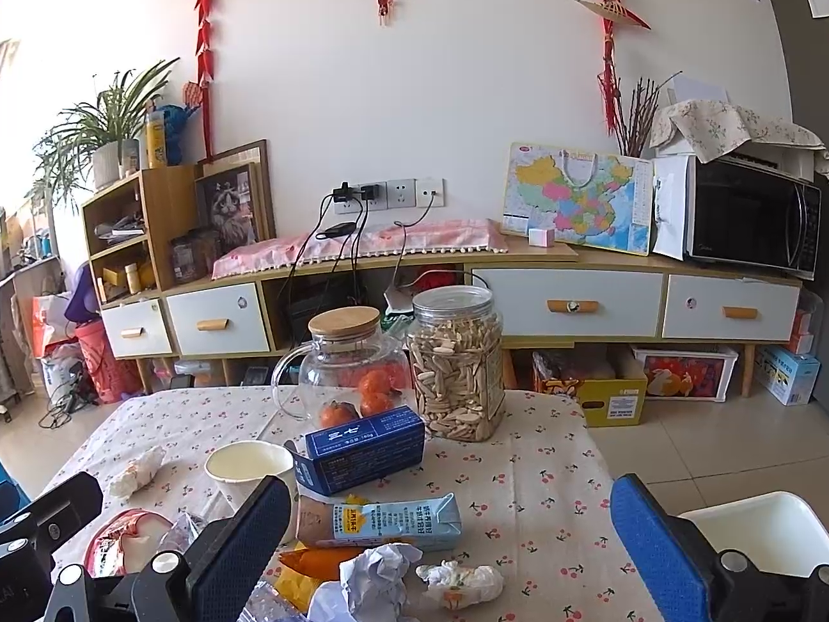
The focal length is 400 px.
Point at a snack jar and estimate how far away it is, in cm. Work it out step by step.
Pixel: (456, 363)
Endpoints: (410, 365), (501, 362)
Apparent size = √((501 − 410)² + (365 − 362)²) = 91 px
Real size ≈ 9.5 cm
Depth = focal length × real size ÷ apparent size = 400 × 9.5 ÷ 91 = 41.8 cm
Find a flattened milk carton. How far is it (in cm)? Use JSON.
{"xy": [387, 519], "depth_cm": 25.9}
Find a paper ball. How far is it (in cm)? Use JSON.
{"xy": [375, 599], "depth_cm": 19.3}
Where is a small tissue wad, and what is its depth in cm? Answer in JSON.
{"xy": [462, 583], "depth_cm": 24.1}
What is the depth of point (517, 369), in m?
1.04
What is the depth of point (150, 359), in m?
1.17
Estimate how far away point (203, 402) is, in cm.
52.2
